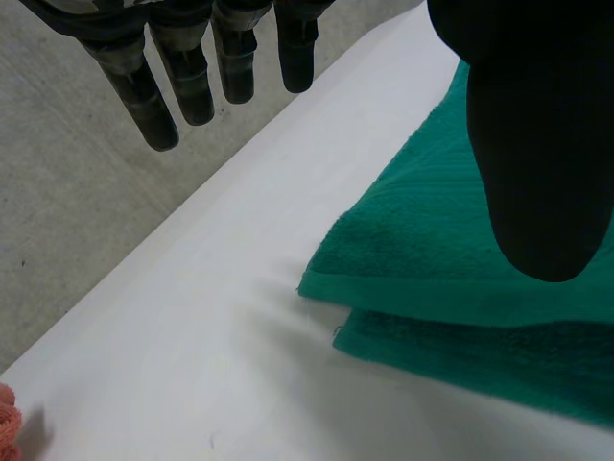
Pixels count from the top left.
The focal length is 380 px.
The real-world distance between pixel (x=545, y=361) and pixel (x=126, y=123) is approximately 67.6 cm.
Pixel (x=392, y=31) and pixel (x=545, y=361) differ in depth, and the closer of them is pixel (x=545, y=361).
The camera sees pixel (x=28, y=400) at a depth of 41.8 cm.
The difference in camera distance, pixel (x=19, y=236) minus pixel (x=539, y=412), is 43.7 cm.
Of pixel (x=126, y=123) and pixel (x=345, y=114), the one with the larger depth is pixel (x=126, y=123).
The Euclidean distance from pixel (x=392, y=31) to pixel (x=28, y=400) measures 81.2 cm.
